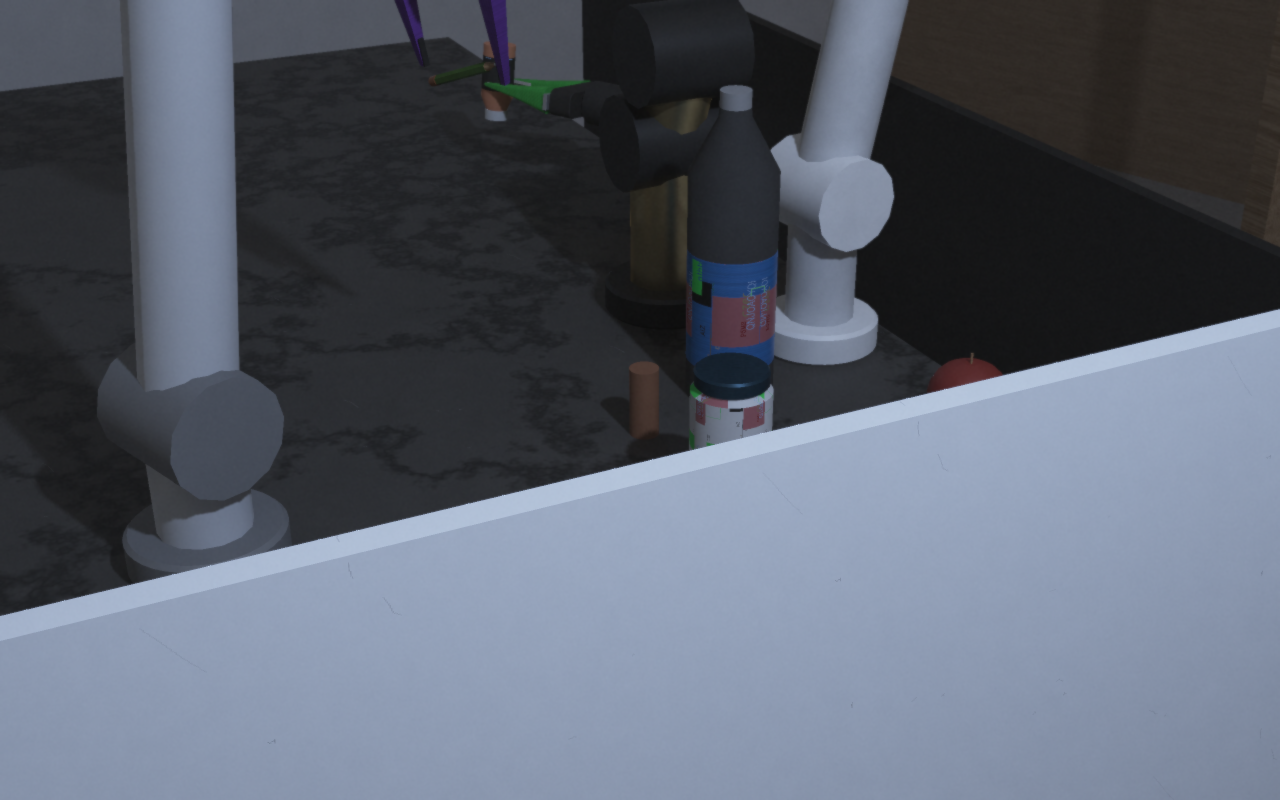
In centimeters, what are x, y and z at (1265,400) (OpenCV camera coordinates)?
(39.3, 0.0, 102.5)

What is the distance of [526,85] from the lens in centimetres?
218.5

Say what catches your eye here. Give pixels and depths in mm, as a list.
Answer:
- bottle [732, 238]: 1529 mm

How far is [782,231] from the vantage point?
2492mm

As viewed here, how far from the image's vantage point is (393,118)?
247.2 cm

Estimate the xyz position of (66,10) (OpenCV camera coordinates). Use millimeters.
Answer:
(-1209, -821, 3444)

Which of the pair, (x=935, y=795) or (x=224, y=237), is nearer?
(x=935, y=795)

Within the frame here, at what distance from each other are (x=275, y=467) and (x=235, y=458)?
0.228 m

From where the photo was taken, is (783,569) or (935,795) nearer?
(783,569)

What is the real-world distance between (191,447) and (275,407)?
7.7 centimetres

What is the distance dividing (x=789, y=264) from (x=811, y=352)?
9.5 cm

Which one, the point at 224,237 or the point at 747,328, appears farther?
the point at 747,328

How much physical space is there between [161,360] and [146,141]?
170 millimetres

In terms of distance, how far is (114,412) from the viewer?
1.292 metres

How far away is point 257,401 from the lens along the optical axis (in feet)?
4.210

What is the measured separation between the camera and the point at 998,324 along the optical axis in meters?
2.041

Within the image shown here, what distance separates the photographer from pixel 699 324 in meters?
1.585

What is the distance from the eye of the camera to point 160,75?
116.7 centimetres
